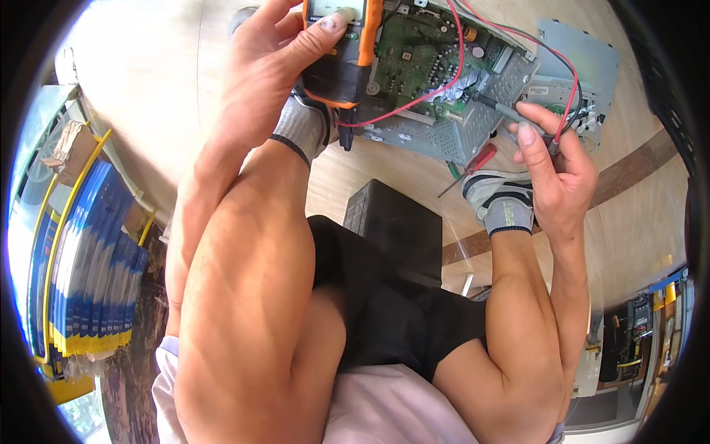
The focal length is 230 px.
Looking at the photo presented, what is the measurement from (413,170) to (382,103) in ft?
0.600

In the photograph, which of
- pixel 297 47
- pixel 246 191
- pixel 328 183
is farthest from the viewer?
pixel 328 183

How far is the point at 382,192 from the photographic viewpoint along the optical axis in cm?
49.8

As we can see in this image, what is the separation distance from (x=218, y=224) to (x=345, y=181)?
1.286 ft

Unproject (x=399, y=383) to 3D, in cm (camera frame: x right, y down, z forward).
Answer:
(4.8, 17.2, 20.5)

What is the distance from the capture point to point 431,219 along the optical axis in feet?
1.804

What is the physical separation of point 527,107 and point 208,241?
273 mm

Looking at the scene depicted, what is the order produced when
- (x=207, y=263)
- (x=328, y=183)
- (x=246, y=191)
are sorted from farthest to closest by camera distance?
(x=328, y=183)
(x=246, y=191)
(x=207, y=263)

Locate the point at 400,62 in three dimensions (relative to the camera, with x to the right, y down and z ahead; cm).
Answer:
(5.8, -21.7, 23.5)

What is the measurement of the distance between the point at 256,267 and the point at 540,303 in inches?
12.63

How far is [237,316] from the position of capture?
127 mm

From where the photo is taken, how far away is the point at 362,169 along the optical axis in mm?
475

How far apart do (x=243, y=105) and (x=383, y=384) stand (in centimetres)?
28.5

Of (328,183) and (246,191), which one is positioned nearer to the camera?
(246,191)

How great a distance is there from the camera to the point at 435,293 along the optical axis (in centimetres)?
40.1

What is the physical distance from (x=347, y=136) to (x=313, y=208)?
0.430 m

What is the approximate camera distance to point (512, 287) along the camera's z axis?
0.234 meters

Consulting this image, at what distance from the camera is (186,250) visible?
0.585 feet

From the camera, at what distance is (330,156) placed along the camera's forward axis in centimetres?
45.0

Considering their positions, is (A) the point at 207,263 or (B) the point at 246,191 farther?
(B) the point at 246,191

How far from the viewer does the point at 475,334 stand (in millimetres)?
307

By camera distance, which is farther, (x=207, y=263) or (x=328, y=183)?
(x=328, y=183)

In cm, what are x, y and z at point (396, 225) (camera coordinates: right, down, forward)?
(8.7, -0.4, 49.3)
